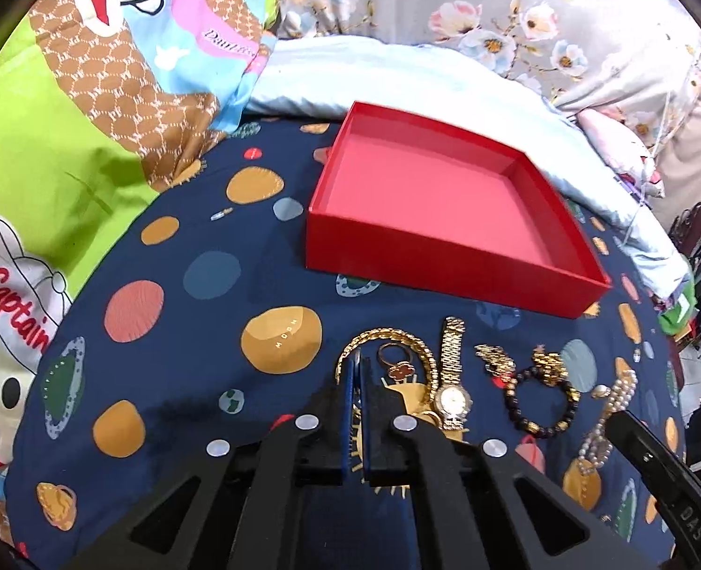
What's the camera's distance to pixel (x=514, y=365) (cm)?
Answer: 17.3 cm.
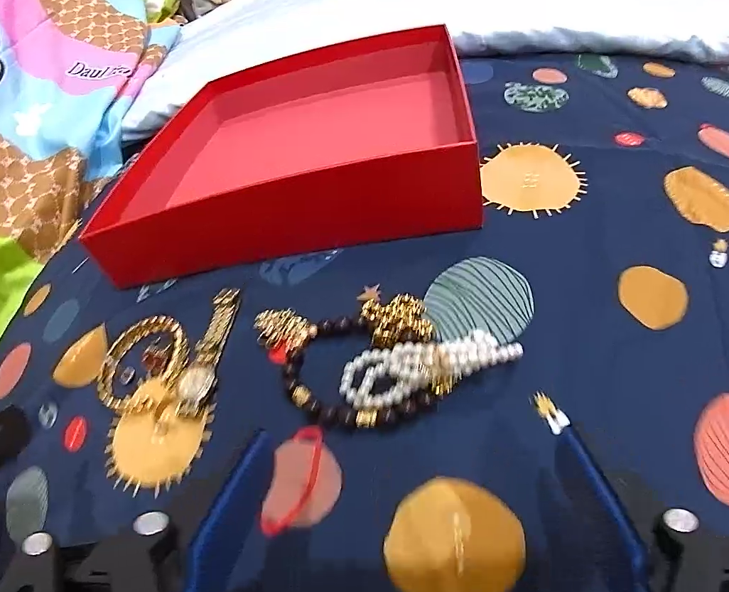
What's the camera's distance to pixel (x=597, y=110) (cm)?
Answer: 27.9 cm.
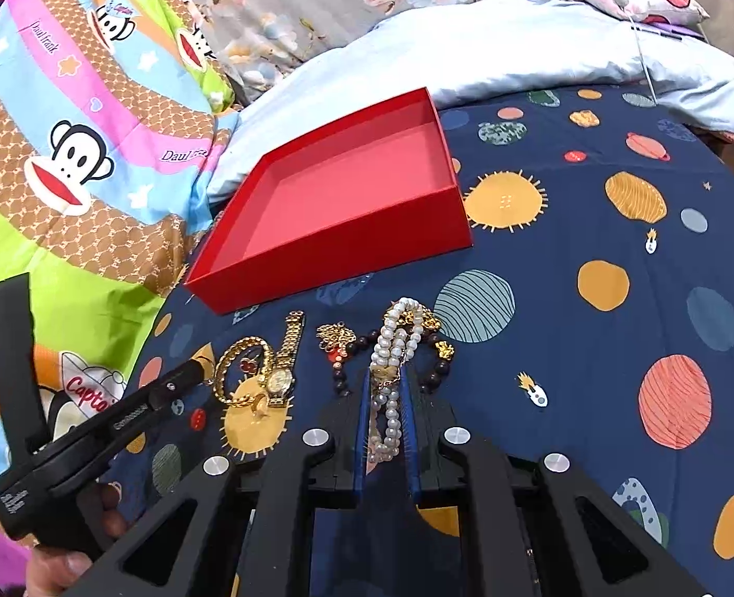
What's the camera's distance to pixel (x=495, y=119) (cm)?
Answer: 30.8 cm.
